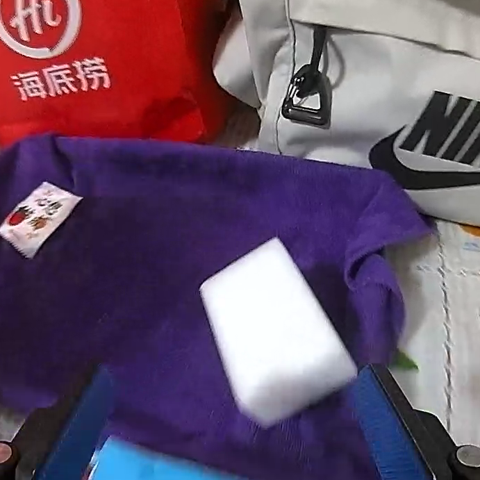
(1) For the beige fabric Nike pouch to have a larger x coordinate than the white rectangular foam sponge block at (277, 330), which way must the x-axis increase across the image: right or left?
Solution: right
(2) If the picture were rotated 90 degrees clockwise, would the white rectangular foam sponge block at (277, 330) appear above or below the beige fabric Nike pouch?
Solution: above
